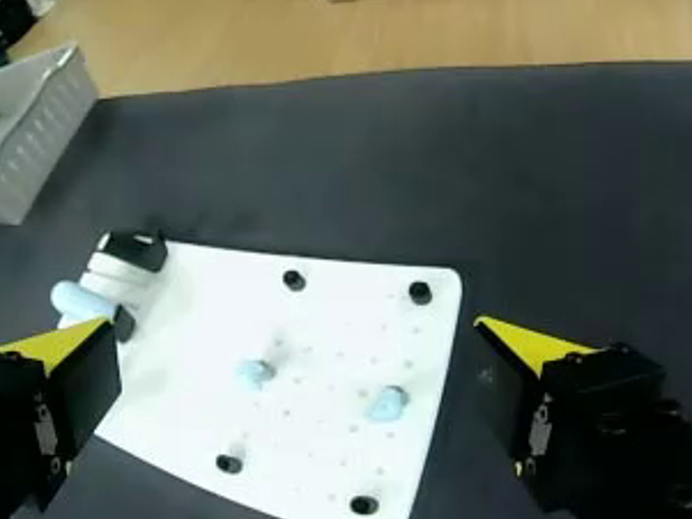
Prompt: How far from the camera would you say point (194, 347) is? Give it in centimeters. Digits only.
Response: 31.1

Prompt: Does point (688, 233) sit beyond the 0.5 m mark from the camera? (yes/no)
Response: no

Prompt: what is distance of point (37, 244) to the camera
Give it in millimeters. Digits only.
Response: 434

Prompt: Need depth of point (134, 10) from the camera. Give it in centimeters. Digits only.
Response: 250.3

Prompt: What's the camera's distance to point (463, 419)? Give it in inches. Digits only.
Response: 9.5

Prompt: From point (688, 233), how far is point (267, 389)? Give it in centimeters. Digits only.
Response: 26.6

